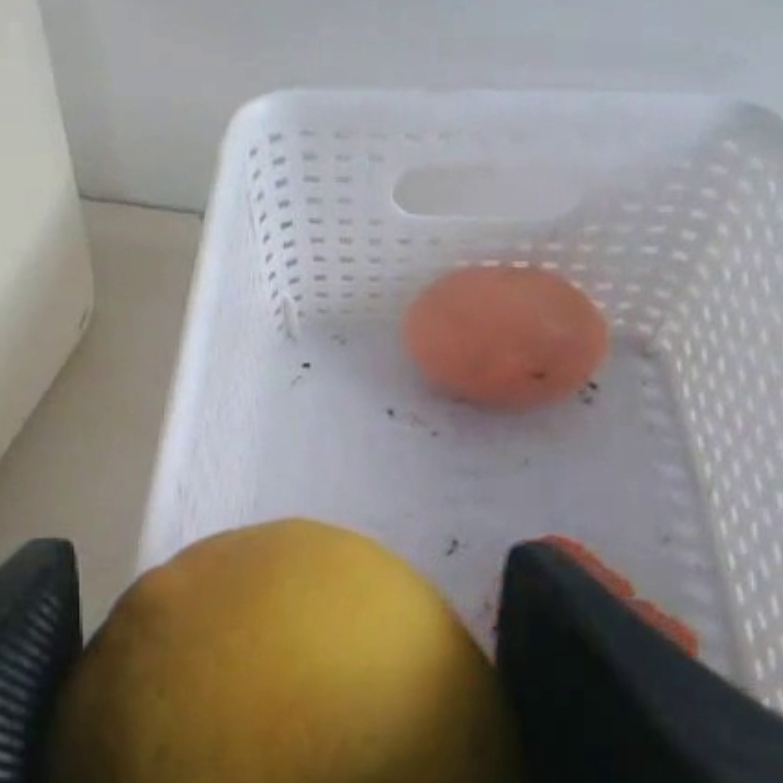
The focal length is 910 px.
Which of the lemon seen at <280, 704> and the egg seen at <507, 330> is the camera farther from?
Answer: The egg
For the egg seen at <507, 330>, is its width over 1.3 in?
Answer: Yep
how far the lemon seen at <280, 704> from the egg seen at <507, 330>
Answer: Approx. 7.8 in
